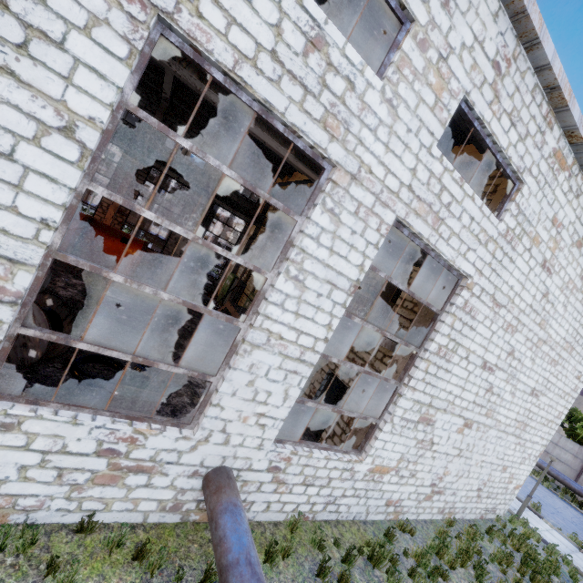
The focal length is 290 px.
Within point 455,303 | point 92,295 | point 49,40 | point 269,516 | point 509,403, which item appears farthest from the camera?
point 92,295

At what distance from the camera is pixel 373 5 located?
238 inches

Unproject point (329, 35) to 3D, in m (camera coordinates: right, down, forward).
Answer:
(0.53, -3.61, 4.11)

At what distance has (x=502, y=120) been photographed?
5.97 m

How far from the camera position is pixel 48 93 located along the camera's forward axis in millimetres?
3100

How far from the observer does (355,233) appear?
524cm

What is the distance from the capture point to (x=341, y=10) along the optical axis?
6914 mm

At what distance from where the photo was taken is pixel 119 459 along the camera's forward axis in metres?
4.58

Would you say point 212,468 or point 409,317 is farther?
point 409,317

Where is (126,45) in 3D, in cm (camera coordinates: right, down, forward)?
(-184, -275, 325)

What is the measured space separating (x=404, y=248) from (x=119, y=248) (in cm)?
1486

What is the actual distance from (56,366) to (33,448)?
12.1ft

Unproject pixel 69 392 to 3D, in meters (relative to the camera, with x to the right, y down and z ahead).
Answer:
(-4.94, 2.24, 6.49)

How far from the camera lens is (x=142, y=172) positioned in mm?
19000

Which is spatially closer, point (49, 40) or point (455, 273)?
point (49, 40)

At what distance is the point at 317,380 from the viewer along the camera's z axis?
10.9 m

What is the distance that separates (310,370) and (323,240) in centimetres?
251

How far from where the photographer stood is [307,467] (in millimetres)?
6457

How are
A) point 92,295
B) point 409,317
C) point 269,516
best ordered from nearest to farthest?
1. point 269,516
2. point 409,317
3. point 92,295

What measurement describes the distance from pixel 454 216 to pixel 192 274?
16440 mm

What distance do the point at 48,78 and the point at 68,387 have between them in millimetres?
6174

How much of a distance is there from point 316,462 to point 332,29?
7901 mm

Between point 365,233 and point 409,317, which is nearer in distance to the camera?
point 365,233
